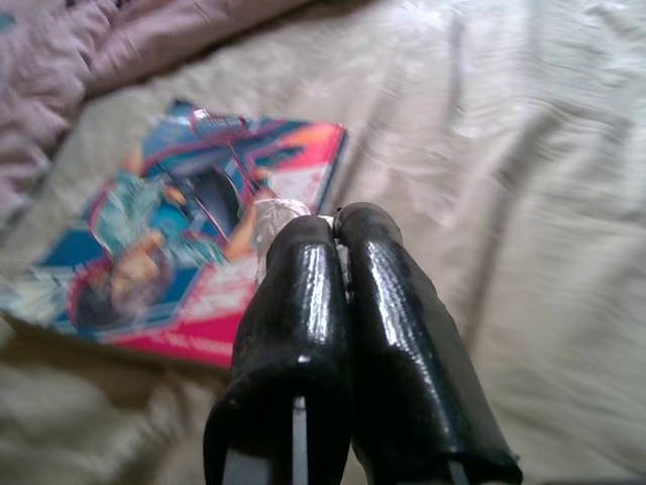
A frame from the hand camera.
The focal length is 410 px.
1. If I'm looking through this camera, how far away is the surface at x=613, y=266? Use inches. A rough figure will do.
In camera coordinates, the surface at x=613, y=266 has a depth of 10 inches.
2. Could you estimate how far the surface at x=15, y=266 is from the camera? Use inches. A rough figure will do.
Judging by eye, the surface at x=15, y=266 is 10 inches from the camera.
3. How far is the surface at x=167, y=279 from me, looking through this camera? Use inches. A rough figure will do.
Judging by eye, the surface at x=167, y=279 is 9 inches from the camera.
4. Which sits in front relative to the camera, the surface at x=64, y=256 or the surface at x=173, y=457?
Between the surface at x=173, y=457 and the surface at x=64, y=256, the nearer to the camera turns out to be the surface at x=173, y=457.
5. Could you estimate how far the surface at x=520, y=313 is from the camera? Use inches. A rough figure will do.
From where the picture was taken, the surface at x=520, y=313 is about 9 inches away.
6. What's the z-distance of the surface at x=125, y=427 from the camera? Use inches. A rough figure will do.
The surface at x=125, y=427 is at a depth of 8 inches.
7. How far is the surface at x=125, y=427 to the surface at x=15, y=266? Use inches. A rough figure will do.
Straight-line distance, the surface at x=125, y=427 to the surface at x=15, y=266: 5 inches.
